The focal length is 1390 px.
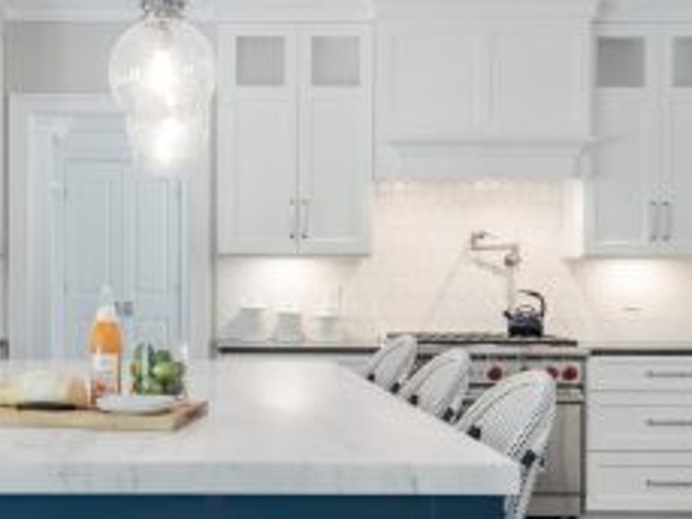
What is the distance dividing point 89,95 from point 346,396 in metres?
4.02

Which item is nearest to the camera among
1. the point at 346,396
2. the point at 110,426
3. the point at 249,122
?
the point at 110,426

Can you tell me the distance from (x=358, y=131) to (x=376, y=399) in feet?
12.3

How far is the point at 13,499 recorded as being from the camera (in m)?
2.41

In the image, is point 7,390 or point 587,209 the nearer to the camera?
point 7,390

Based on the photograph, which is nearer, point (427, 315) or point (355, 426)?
point (355, 426)

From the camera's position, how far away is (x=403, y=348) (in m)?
4.88

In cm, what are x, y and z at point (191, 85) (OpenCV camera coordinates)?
(-45, -51, 411)

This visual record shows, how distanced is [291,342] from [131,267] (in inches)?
40.7

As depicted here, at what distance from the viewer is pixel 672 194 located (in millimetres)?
7587

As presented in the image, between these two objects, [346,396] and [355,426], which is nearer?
[355,426]

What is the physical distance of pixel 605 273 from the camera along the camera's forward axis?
7.86 meters

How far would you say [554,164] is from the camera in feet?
24.3

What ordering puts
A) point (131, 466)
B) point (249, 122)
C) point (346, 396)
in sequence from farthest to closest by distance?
point (249, 122), point (346, 396), point (131, 466)

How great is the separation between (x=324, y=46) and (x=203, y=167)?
2.88ft

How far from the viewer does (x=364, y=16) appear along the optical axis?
7336mm

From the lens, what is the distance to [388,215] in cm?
768

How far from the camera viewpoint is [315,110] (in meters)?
7.31

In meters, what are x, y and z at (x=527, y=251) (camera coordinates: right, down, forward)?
(0.97, -0.03, 7.81)

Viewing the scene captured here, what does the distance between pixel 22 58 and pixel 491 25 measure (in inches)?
95.7

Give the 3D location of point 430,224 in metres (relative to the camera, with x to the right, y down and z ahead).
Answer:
(0.45, -0.18, 7.73)

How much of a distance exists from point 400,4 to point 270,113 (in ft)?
2.76

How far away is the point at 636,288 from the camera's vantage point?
310 inches
